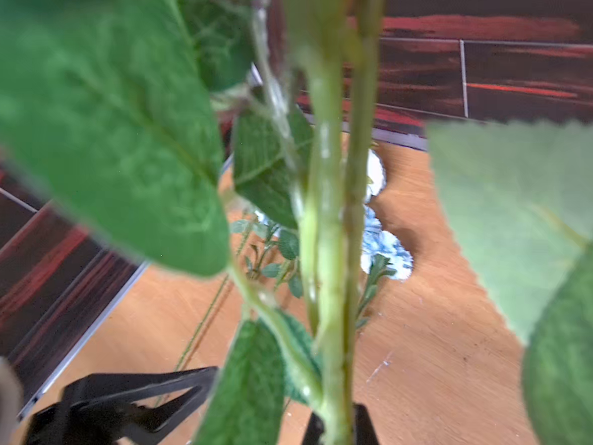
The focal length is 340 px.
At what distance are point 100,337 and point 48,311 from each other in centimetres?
12.4

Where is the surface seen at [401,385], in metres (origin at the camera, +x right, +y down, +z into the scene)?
(0.115, 0.165, 0.351)

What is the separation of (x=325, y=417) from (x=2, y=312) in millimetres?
699

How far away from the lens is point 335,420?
0.08 meters

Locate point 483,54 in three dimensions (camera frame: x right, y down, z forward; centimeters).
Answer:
(21.4, -17.7, 37.1)

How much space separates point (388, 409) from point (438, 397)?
0.05m

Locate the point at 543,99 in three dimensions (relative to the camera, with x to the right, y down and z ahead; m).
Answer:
(0.280, -0.129, 0.361)

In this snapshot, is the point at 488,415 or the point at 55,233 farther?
the point at 55,233

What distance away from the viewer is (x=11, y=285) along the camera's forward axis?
58.3cm

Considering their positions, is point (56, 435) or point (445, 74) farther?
point (445, 74)

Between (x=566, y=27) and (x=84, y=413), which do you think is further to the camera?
(x=566, y=27)

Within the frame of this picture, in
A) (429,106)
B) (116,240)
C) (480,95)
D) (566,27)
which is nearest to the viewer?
(116,240)

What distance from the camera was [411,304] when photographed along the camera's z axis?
1.285 ft

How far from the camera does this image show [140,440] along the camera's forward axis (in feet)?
0.76

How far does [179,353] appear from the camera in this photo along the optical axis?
0.50 metres

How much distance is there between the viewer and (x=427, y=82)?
0.45 meters

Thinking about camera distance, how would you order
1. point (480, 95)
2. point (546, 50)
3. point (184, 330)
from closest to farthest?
point (546, 50) < point (480, 95) < point (184, 330)

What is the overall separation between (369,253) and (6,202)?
0.54 m

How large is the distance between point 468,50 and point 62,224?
66.0 cm

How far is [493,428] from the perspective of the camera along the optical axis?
0.30 meters

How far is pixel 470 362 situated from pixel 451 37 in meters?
0.34

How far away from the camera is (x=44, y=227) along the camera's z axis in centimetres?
59.0

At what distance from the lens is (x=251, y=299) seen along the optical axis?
3.95 inches
